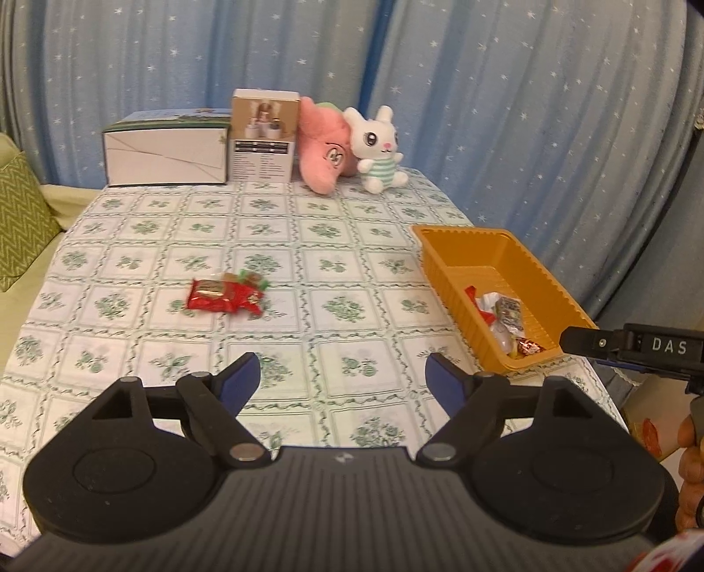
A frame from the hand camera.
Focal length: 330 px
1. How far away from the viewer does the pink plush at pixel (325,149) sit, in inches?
25.8 in.
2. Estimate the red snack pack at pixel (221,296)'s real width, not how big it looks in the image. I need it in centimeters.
3.8 cm.
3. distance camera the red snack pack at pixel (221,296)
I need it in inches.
14.2 in.
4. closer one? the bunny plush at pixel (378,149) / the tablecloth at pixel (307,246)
The tablecloth.
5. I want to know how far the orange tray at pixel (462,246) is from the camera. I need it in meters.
0.527 m.
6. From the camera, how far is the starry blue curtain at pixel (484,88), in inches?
30.8 in.
